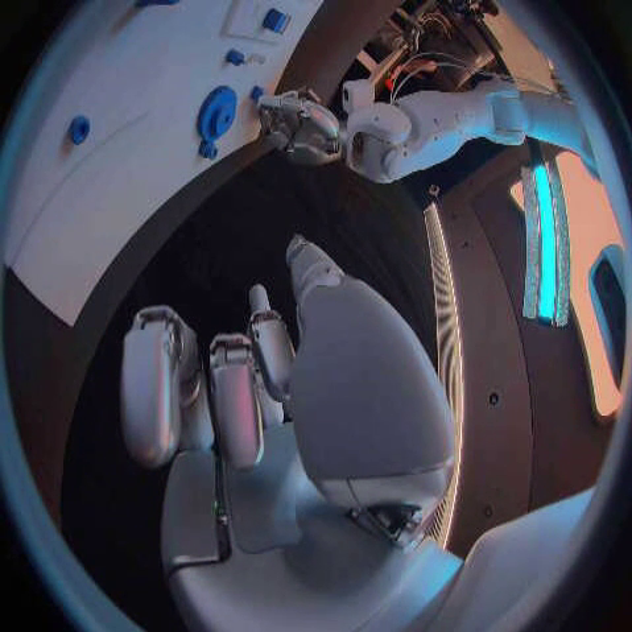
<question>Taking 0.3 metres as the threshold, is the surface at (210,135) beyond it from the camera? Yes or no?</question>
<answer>No.</answer>
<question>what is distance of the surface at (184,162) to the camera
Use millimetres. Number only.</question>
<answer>151</answer>
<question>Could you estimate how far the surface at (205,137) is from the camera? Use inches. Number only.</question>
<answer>5.8</answer>
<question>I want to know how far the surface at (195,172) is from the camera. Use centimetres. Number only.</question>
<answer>18.4</answer>
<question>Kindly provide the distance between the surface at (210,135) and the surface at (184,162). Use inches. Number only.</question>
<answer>1.7</answer>
